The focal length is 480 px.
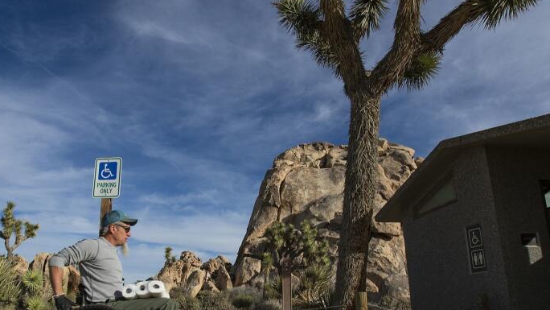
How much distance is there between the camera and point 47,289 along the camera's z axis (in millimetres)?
21216

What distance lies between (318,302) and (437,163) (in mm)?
6637

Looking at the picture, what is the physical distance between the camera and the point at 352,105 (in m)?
9.04

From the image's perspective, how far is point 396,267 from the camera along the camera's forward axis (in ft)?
82.5

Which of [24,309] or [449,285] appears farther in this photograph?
[24,309]

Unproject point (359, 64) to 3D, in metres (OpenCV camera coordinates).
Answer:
(1.56, -1.70, 9.13)

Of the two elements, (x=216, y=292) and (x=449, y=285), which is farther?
(x=216, y=292)

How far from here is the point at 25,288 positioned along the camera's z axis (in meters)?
17.8

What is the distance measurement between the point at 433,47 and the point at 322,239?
59.4 feet

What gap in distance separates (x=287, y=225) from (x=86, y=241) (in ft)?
61.5

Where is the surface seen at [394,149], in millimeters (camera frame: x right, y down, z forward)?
(8546, -389, 35480)

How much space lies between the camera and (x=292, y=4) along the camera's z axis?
34.1 feet

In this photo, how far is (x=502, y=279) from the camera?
25.6 ft

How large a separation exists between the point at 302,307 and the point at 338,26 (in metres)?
9.15

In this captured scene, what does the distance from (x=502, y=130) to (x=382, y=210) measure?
457 cm

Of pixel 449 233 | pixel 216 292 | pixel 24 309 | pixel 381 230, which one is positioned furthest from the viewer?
pixel 381 230

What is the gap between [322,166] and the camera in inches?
1441

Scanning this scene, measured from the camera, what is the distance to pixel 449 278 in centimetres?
926

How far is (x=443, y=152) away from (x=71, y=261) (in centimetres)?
684

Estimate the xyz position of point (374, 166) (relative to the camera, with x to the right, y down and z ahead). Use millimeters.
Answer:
(1714, 202, 8538)

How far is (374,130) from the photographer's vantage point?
8777mm

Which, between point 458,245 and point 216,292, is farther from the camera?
point 216,292

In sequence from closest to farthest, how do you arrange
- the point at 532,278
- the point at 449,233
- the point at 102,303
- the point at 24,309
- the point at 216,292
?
the point at 102,303, the point at 532,278, the point at 449,233, the point at 24,309, the point at 216,292
